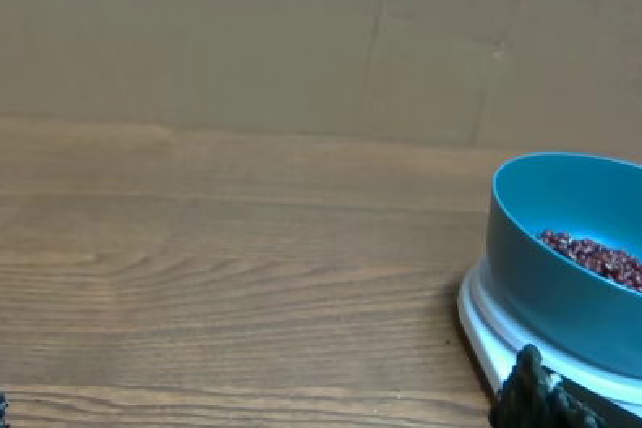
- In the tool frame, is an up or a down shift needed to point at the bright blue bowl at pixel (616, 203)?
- You'd move down.
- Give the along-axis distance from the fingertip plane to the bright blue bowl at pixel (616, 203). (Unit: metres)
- Looks like 0.261 metres.
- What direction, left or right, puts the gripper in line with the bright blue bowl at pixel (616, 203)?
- From what I can see, right.
